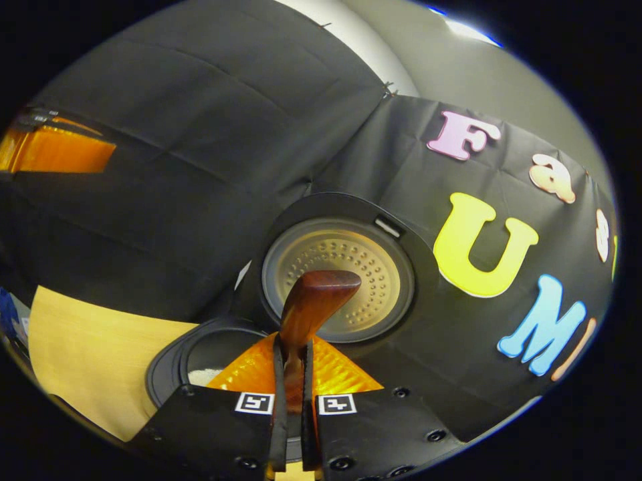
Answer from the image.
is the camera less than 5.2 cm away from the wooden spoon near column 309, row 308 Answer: nope
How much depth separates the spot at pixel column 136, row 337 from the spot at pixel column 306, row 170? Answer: 67.8 cm
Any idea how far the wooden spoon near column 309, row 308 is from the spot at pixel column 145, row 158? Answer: 75.6 cm
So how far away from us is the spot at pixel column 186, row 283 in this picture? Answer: 73.6 cm
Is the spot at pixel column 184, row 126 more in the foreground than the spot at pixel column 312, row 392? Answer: nope
